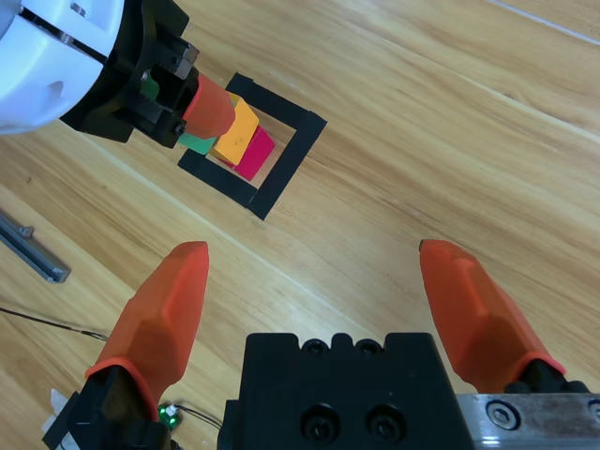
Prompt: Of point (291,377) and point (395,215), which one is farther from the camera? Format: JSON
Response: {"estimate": "point (395,215)"}

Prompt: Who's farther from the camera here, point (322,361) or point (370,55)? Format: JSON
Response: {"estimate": "point (370,55)"}

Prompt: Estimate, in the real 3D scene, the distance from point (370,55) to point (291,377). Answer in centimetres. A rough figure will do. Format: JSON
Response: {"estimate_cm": 31}

